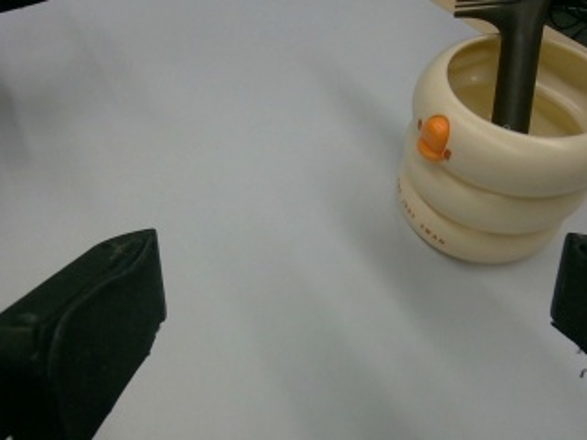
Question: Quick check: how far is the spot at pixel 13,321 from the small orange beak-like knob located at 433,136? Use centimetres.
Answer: 17.0 centimetres.

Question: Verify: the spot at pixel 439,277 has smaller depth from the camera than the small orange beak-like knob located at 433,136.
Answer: No.

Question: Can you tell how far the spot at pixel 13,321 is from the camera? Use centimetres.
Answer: 5.7 centimetres.

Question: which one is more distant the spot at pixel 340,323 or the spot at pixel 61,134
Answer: The spot at pixel 61,134.

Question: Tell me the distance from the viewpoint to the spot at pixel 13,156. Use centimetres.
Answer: 32.4 centimetres.

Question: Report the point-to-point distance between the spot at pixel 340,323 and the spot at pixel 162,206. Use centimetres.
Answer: 14.9 centimetres.

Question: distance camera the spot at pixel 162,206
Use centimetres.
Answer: 28.5 centimetres.

